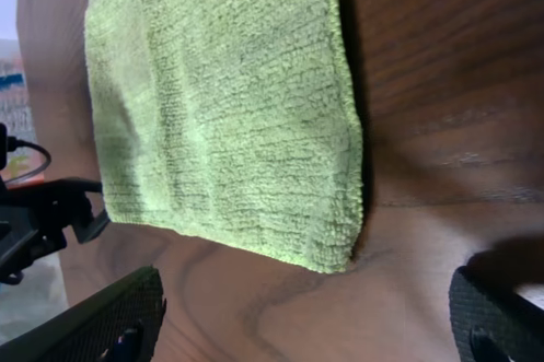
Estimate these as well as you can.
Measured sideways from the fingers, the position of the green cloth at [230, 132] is 0.033 m left.
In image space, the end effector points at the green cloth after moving up.
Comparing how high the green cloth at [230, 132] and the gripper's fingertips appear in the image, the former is higher.
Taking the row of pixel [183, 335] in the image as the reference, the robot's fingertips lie above it.
